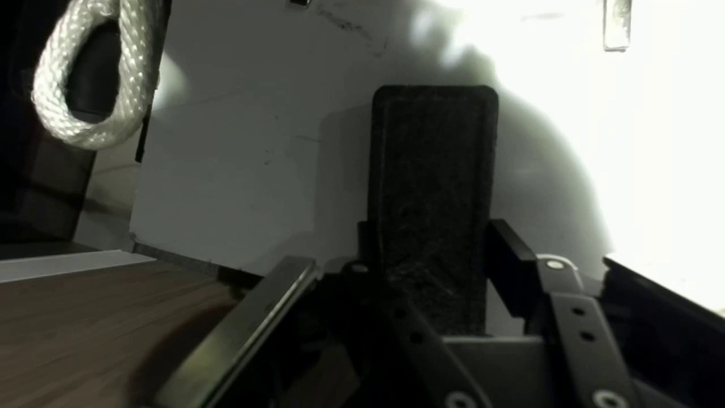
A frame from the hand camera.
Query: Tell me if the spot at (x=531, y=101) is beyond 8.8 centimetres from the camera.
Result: yes
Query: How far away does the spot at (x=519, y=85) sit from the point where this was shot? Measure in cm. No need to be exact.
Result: 19
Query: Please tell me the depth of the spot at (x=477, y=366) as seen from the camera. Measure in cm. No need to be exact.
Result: 9
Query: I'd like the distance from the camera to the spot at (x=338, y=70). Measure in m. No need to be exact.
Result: 0.21
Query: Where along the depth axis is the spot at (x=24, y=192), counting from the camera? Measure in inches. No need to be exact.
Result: 53
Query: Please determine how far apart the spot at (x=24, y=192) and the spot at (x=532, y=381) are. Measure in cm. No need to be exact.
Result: 169
